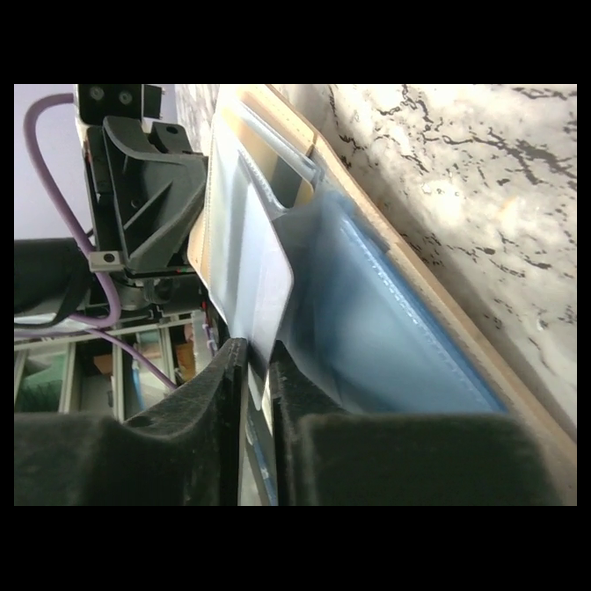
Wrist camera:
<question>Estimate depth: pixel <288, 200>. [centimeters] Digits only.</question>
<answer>13</answer>
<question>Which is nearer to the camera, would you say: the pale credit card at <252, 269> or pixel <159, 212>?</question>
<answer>pale credit card at <252, 269></answer>
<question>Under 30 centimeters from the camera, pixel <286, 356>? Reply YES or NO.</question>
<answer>YES</answer>
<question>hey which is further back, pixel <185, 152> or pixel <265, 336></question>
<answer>pixel <185, 152></answer>
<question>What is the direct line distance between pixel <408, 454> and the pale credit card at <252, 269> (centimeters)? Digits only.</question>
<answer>11</answer>
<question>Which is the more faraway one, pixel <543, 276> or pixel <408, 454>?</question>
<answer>pixel <543, 276></answer>
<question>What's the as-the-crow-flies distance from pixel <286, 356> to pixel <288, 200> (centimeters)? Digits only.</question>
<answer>5</answer>
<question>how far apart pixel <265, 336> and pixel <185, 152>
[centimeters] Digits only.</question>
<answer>15</answer>
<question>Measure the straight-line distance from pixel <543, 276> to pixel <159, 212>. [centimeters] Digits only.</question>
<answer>18</answer>
